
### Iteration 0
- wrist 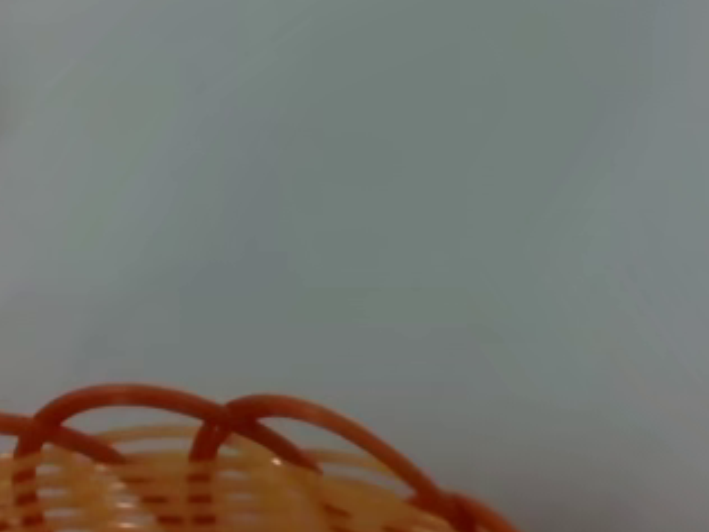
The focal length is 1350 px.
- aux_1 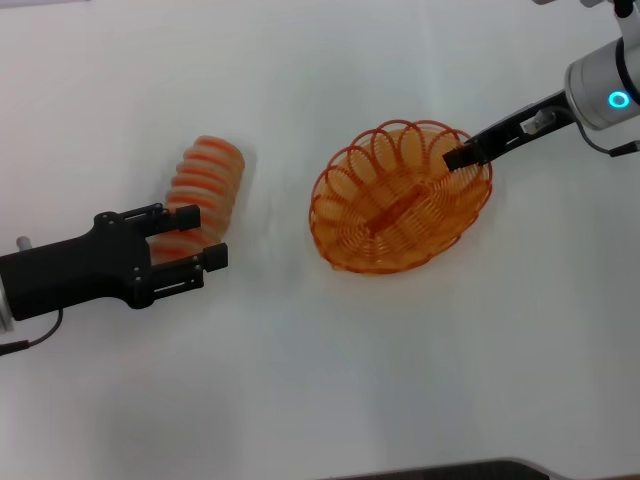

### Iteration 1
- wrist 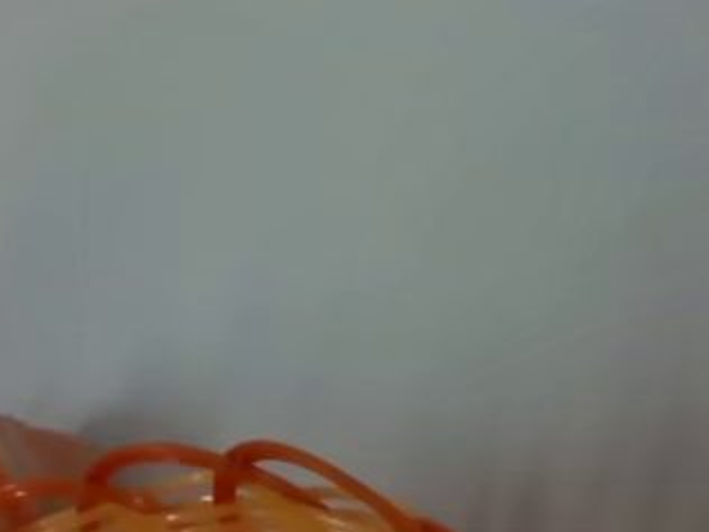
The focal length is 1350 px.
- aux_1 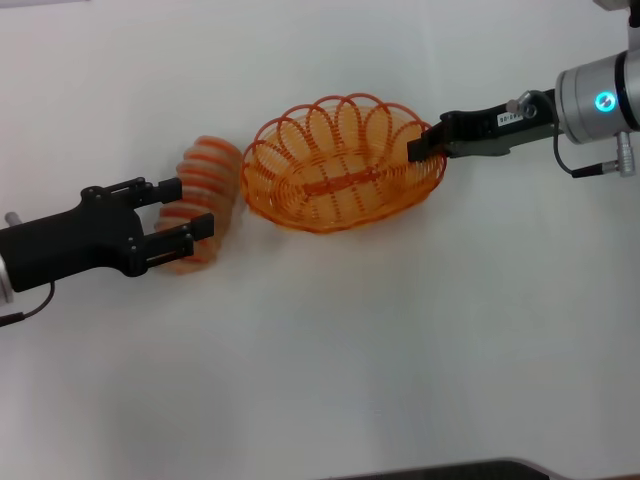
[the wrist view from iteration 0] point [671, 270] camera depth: 247 millimeters
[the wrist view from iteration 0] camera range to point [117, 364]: 271 millimeters
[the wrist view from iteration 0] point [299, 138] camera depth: 285 millimeters
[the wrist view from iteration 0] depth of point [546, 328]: 250 millimeters
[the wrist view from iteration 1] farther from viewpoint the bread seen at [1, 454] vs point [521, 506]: the bread seen at [1, 454]
